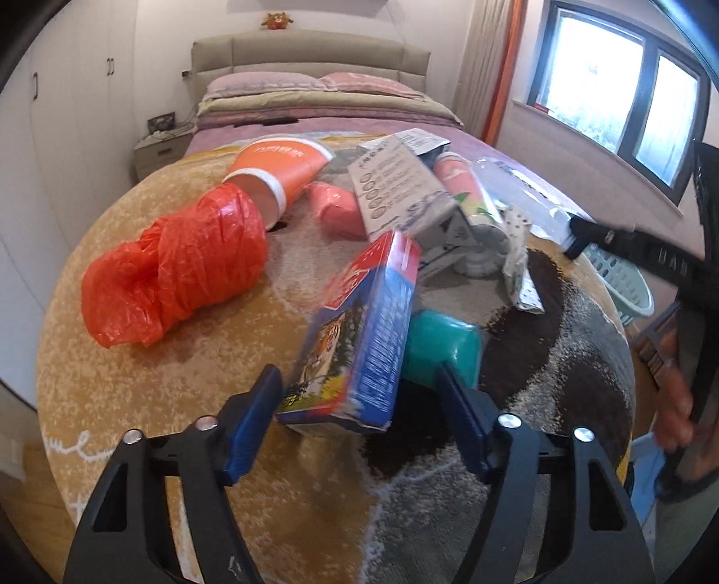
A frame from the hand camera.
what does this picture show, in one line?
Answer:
A gripper's view of a cluttered round table in a bedroom, with a bed and a window behind it.
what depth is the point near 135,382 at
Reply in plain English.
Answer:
Its depth is about 10.9 cm.
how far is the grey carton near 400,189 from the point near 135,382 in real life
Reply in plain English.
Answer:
Around 19.3 cm, point to point.
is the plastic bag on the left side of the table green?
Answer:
No, it's red.
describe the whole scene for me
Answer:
A round table in a bedroom is cluttered with a red plastic bag, an orange paper cup, several boxes and other small items. Black gripper jaws reach in from the bottom edge, and a hand holding another black device is at the right. Behind the table there's a bed with pink pillows, with white wardrobes on the left and a window on the right.
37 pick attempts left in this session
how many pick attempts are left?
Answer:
There are 37 pick attempts left.
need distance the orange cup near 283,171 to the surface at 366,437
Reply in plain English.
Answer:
About 18.1 cm.
